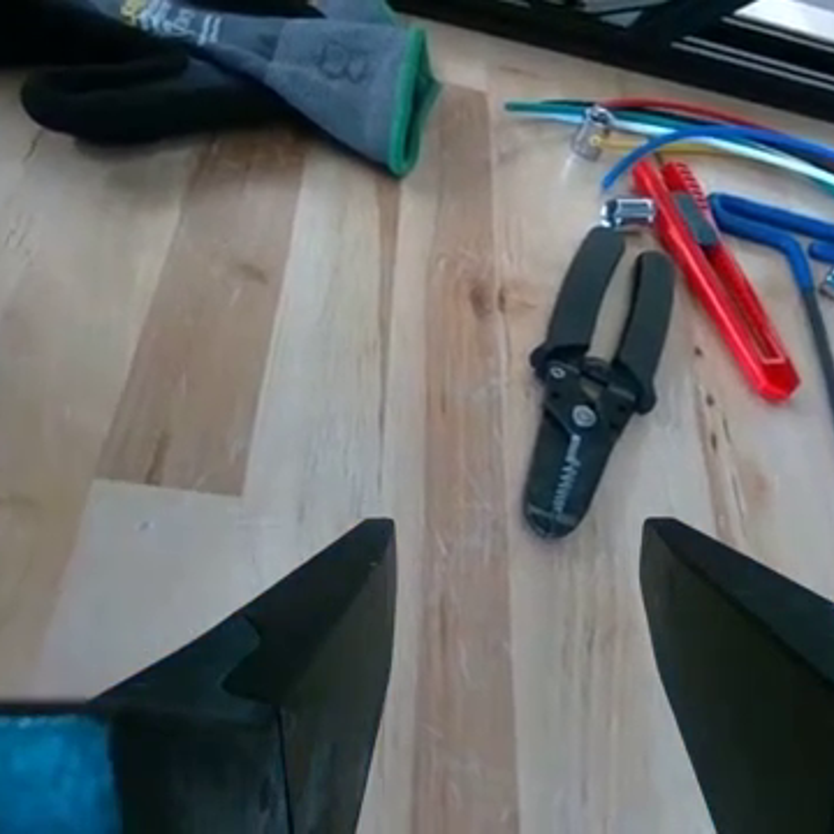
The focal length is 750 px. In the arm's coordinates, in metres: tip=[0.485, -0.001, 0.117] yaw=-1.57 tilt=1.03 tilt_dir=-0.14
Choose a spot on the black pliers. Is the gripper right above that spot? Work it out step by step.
Black pliers: at (598, 392)
Where the gripper would land: (400, 765)
Offset right in the picture ~ 0.068 m
Offset up in the picture ~ 0.135 m
Picture right, in the arm's axes = (cos(yaw), sin(yaw)) = (cos(-1.57), sin(-1.57)) = (0.001, -1.000)
Picture up, in the arm's axes = (-sin(yaw), cos(yaw)) = (1.000, 0.001)
Move = offset right * picture right + offset up * picture up = 0.068 * (0.001, -1.000) + 0.135 * (1.000, 0.001) = (0.135, -0.068) m
Goal = tip + move = (0.485, -0.001) + (0.135, -0.068) = (0.620, -0.069) m
Length of the move = sqrt(0.135**2 + (-0.068)**2) = 0.151 m
Lined up (within 0.02 m)? 0.151 >= 0.02, so no
